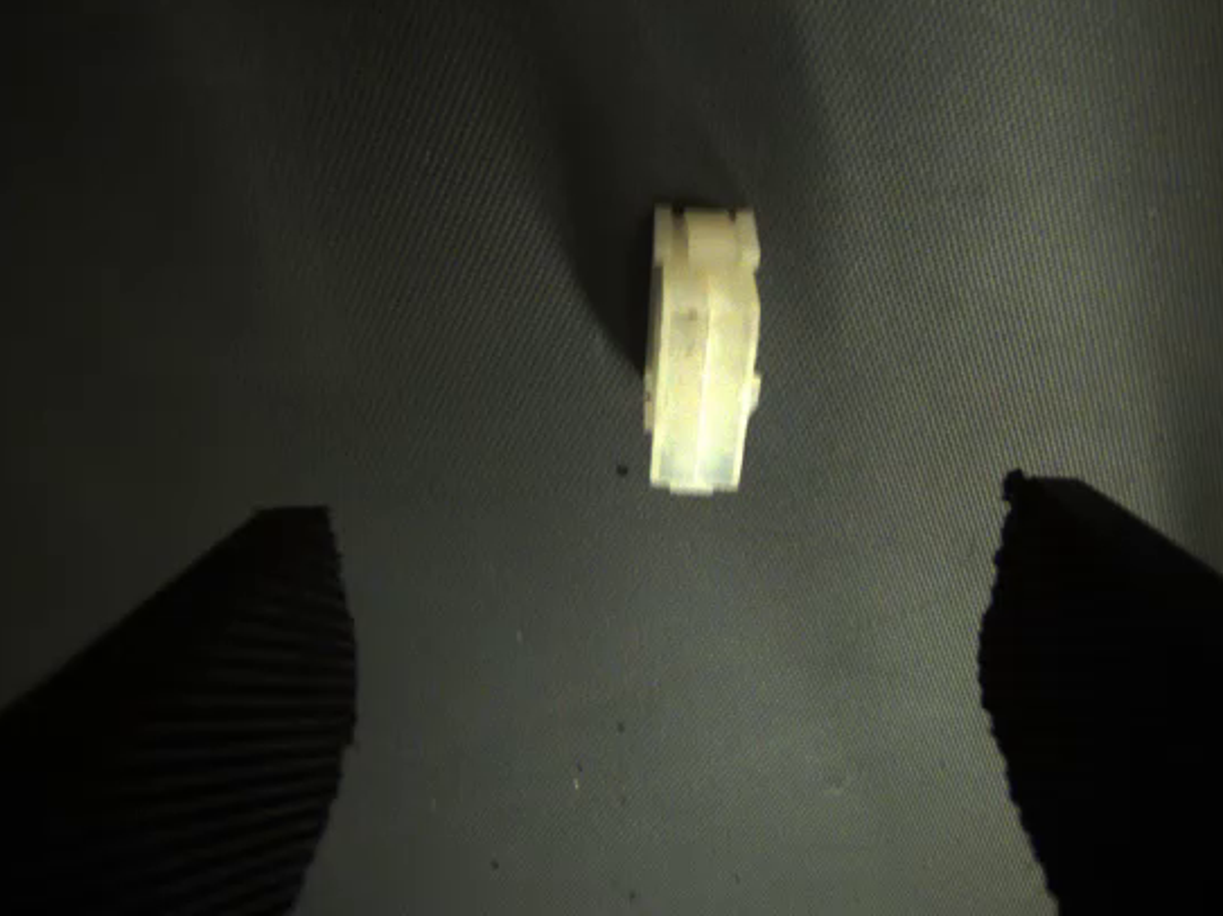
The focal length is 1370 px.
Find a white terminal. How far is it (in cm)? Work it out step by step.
Pixel: (702, 384)
Edges: (702, 210), (702, 492)
Apparent span = 492 - 210 = 282 px
Real span: about 3.3 cm
Distance = focal length * real span / apparent span = 1370 * 3.3 / 282 = 16.0 cm
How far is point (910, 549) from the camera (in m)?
0.178
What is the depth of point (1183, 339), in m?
0.163
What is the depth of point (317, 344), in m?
0.161
